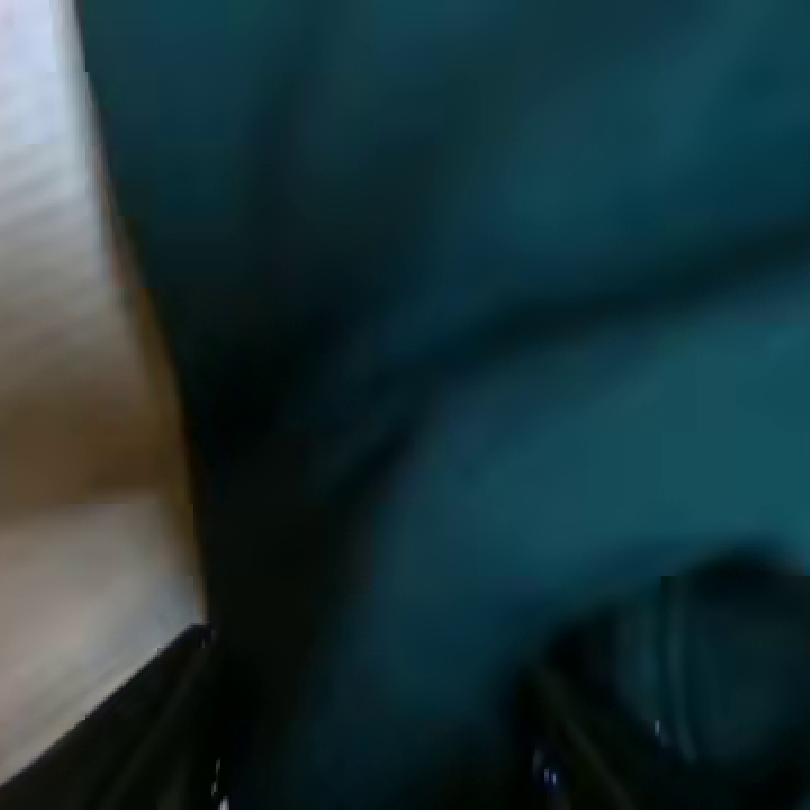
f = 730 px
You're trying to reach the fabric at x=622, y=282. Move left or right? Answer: Right, I think.
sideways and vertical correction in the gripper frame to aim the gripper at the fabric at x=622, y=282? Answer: Move the gripper 4.8 centimetres right and 3.2 centimetres up.
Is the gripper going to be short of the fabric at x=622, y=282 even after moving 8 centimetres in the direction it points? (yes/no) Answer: no
